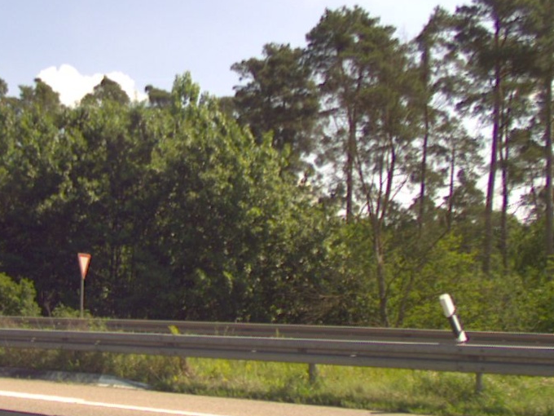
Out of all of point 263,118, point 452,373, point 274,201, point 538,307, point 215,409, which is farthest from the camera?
point 263,118

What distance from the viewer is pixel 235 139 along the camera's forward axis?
3594 centimetres

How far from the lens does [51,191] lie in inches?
1458

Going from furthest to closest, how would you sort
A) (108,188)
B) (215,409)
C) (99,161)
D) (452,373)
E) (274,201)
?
1. (108,188)
2. (99,161)
3. (274,201)
4. (452,373)
5. (215,409)

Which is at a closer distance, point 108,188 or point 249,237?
point 249,237

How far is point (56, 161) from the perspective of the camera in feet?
123

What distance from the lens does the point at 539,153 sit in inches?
2069

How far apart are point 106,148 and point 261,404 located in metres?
29.5

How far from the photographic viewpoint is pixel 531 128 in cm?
6063

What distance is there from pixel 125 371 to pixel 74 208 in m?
24.7

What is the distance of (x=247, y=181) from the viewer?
33.4m

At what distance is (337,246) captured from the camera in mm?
36170

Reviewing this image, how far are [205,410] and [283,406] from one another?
1001 mm

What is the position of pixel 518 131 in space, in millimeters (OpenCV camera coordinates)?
(13273, -4088, 52092)

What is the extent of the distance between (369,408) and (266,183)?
25486mm

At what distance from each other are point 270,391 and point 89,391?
8.02ft

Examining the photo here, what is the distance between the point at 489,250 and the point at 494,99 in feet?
36.1

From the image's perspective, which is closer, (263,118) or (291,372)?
(291,372)

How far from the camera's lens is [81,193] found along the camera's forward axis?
1477 inches

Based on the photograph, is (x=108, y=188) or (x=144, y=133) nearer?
(x=144, y=133)

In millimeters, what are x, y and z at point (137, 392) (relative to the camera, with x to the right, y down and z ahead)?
(-1820, 2381, 10647)

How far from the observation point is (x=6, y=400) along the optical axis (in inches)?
381

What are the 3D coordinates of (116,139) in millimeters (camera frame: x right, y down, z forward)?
(-7528, -3245, 38398)
